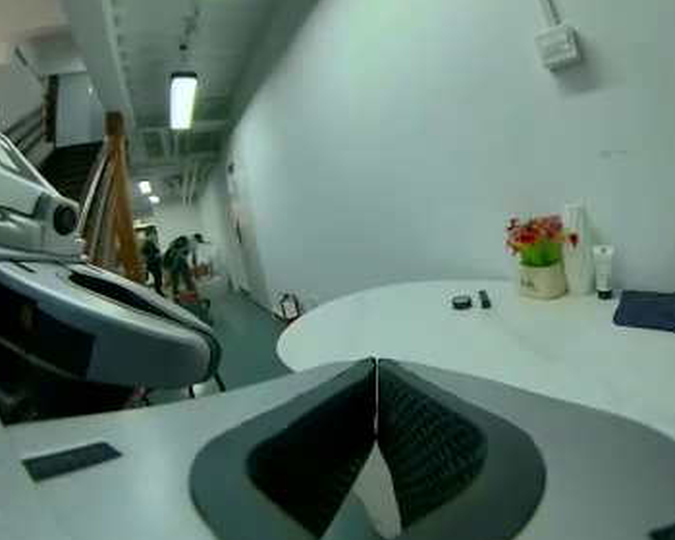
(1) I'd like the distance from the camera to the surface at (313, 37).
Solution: approx. 1.351 m
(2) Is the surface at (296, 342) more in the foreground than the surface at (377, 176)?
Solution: yes
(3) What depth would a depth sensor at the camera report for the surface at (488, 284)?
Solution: approx. 0.790 m
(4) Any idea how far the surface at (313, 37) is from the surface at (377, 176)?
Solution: approx. 0.981 m
